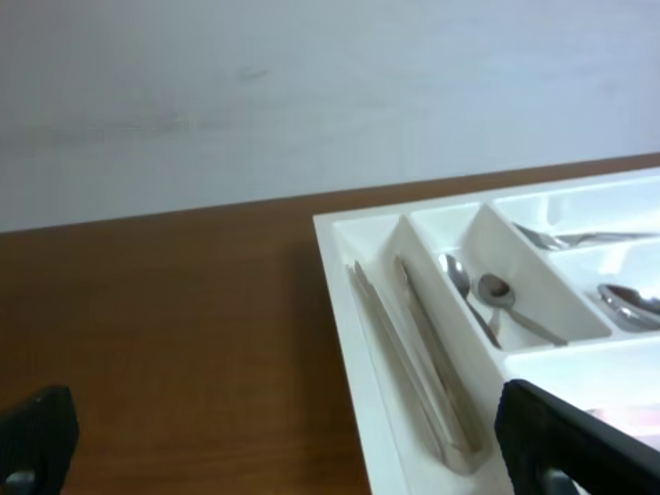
- left or right for the spoon at pixel (644, 310)
- right
- Looking at the image, how far left or right of the fingertips is the shiny metal utensil at pixel (495, 289)?
- right: 7.1 in
- How much more must the gripper move forward for its fingers to be level with the spoon at pixel (644, 310)?
- 8.0 in
